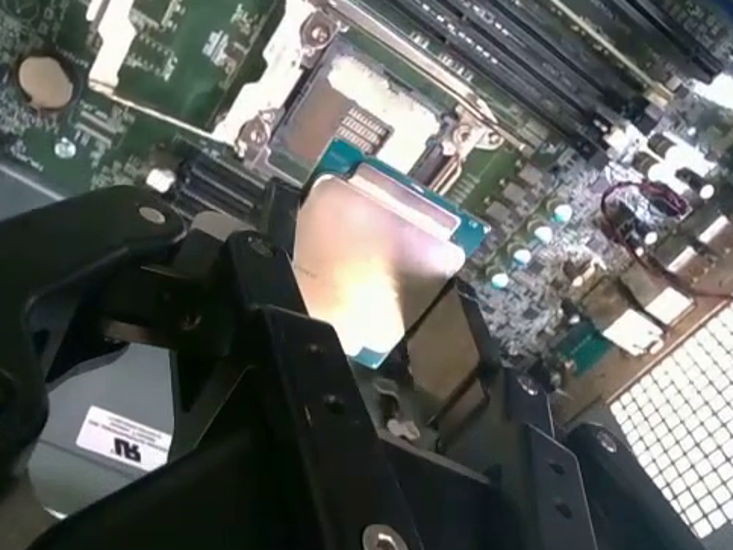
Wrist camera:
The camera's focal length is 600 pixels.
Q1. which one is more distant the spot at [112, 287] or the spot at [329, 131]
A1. spot at [329, 131]

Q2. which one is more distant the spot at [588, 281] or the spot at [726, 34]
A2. spot at [588, 281]

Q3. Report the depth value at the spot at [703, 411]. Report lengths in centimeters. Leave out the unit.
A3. 24.4

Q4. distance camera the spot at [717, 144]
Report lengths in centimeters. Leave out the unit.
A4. 25.9

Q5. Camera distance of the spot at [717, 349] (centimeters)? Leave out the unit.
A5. 25.2

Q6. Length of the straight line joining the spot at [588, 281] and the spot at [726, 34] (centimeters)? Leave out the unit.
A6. 11.5

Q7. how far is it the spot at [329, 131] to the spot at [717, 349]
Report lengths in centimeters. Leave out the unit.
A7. 18.4

